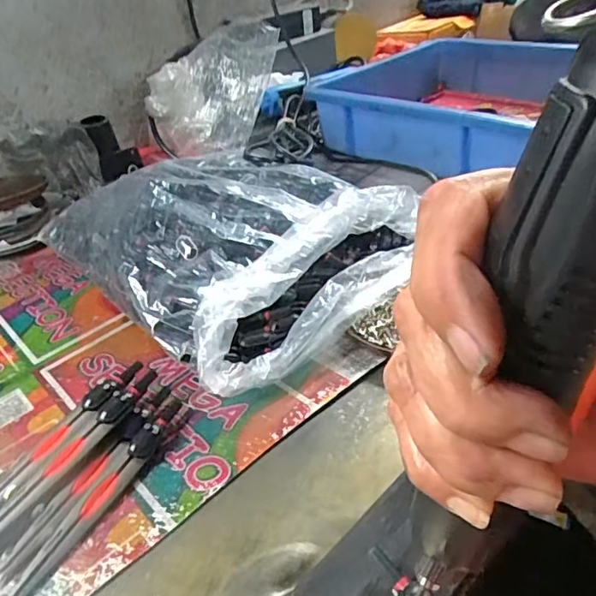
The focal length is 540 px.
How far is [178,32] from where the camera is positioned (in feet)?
2.348

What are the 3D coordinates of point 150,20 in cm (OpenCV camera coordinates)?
(-18.7, -35.0, 68.4)

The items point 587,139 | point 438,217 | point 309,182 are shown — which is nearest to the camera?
point 587,139

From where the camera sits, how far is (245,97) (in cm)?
60.5

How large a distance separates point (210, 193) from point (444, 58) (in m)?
0.454

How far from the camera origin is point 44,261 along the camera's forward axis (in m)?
0.523

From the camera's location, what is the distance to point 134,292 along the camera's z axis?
1.252 ft

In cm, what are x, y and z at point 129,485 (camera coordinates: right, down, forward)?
(-9.2, 10.3, 29.7)

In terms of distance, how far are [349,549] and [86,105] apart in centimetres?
61.4

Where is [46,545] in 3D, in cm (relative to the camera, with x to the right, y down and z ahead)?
(-12.5, 12.3, 27.0)

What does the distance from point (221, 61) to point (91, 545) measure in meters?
0.514

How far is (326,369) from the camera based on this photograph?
1.163ft

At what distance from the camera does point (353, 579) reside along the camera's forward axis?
23.6cm

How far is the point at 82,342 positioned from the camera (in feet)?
1.346

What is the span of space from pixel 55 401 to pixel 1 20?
44.9cm

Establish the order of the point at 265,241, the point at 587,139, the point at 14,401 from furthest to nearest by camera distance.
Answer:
the point at 265,241 → the point at 14,401 → the point at 587,139

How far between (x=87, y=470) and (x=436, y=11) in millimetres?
1034

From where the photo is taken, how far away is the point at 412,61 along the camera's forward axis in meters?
0.728

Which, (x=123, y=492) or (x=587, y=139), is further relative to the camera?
(x=123, y=492)

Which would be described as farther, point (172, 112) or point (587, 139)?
point (172, 112)

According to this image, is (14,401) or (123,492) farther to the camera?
(14,401)

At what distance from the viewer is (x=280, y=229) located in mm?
427

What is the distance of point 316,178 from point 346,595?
352 millimetres
